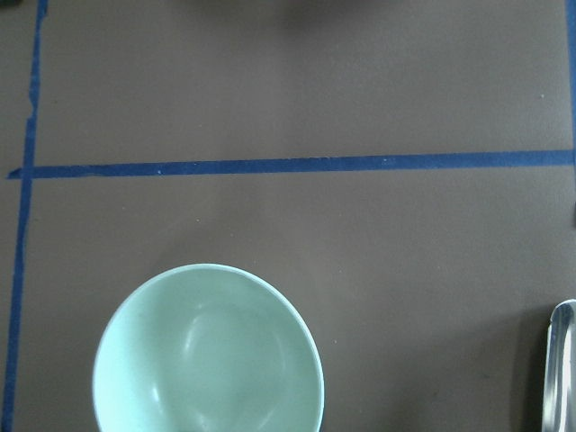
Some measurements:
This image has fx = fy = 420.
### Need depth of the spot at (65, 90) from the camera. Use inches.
13.0

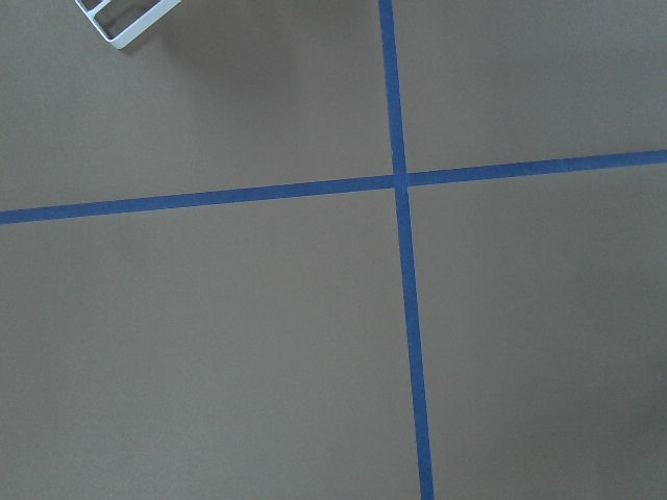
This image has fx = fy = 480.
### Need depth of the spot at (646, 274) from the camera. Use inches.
14.1

